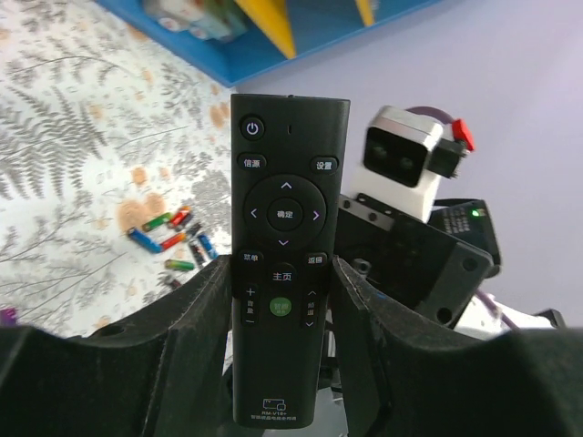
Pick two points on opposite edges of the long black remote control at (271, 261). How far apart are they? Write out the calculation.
Actual span ≈ 3.8 cm
Opposite edges: (232, 261), (330, 261)
Apparent span = 330 - 232 = 98 px
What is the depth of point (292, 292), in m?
0.141
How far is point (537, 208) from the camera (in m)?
0.635
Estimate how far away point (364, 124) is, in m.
0.686
